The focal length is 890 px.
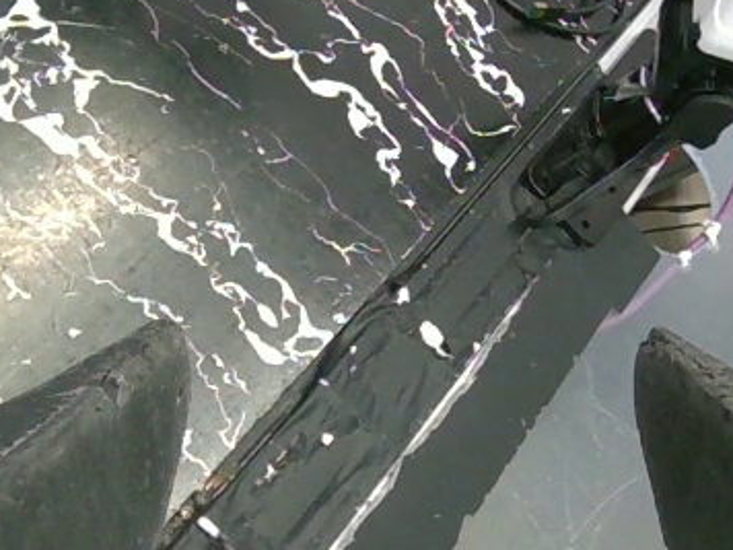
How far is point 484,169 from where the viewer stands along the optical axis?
1.909ft

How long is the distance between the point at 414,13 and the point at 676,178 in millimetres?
234

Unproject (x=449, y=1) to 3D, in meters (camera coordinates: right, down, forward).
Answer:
(0.059, -0.191, 0.608)

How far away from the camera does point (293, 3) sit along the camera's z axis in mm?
553

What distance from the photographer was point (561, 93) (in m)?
0.632

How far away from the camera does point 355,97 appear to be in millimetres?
554

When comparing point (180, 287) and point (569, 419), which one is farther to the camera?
point (569, 419)

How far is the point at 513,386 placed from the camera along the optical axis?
54.8 cm

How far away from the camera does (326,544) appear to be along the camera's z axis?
1.556 ft

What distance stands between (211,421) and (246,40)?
0.225m

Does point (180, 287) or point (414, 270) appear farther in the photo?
point (414, 270)

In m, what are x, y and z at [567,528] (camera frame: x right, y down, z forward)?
(0.122, 0.153, 0.539)

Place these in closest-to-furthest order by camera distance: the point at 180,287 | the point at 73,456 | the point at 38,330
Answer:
the point at 73,456 < the point at 38,330 < the point at 180,287

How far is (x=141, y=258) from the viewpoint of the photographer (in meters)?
0.471

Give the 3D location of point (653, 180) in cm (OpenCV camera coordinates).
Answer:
(21.4, -7.1, 64.7)

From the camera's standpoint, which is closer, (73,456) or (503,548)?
(73,456)

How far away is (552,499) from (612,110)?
260 mm

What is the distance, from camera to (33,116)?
1.532 ft

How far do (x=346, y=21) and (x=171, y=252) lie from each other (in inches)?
7.73

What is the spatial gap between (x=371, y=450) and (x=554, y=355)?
14.2 centimetres

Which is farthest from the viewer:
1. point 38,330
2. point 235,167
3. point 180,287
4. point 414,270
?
point 414,270

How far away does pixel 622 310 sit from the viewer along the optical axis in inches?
23.71

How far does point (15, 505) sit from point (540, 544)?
47.9 cm
